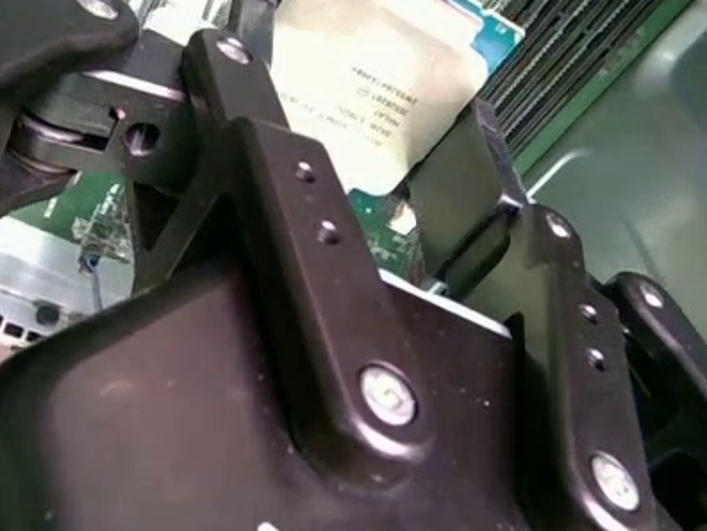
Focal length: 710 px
The distance separating pixel (384, 183) and the cpu at (399, 29) is roughly 3.2 cm.
Along the camera's viewing axis, the cpu at (399, 29) is 12.8 cm out.
Between pixel (240, 236) and pixel (384, 183), the one lying at greater depth is pixel (384, 183).
For pixel (565, 472) versus pixel (590, 67), closer to the camera is pixel (565, 472).
Depth-wise, of pixel (247, 265) and pixel (670, 102), the nearer is pixel (247, 265).
Seen from the camera, pixel (677, 36) lies at a depth of 22.5 cm.
